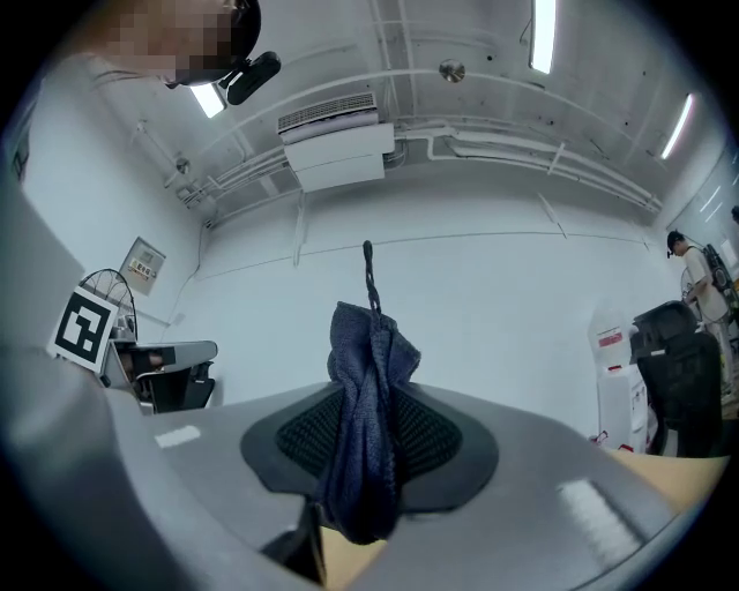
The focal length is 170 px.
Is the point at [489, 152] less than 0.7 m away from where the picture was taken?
no

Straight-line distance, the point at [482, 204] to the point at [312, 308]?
1.84 m or so.

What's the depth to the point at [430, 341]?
Estimated at 1.03 m.

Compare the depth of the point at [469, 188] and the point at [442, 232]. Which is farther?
The point at [469, 188].

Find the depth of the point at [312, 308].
Around 1.26 m.

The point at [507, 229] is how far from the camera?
Close to 1.27 m.

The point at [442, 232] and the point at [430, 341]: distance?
Roughly 0.91 m.

